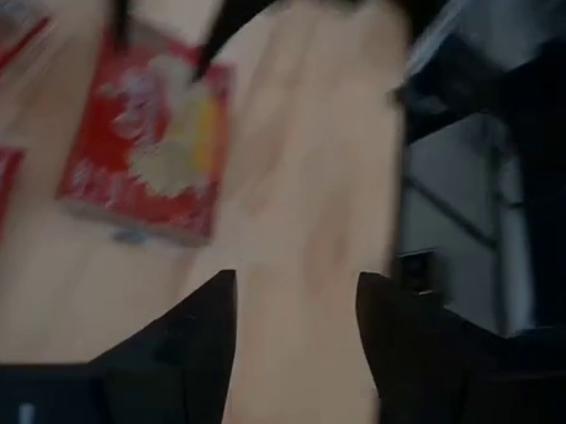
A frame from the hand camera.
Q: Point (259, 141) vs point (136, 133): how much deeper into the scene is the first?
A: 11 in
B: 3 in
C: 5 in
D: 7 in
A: B: 3 in
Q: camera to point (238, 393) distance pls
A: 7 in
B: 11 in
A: B: 11 in
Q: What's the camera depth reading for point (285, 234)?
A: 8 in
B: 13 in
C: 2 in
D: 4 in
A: B: 13 in
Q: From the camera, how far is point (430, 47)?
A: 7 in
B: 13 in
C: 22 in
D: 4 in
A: C: 22 in
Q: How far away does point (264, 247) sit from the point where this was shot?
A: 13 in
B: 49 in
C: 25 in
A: A: 13 in
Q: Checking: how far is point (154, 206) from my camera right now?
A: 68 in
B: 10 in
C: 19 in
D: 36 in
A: B: 10 in
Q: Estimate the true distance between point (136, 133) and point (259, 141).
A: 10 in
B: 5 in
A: B: 5 in
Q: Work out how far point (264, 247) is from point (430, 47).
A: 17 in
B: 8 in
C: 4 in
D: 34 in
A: A: 17 in
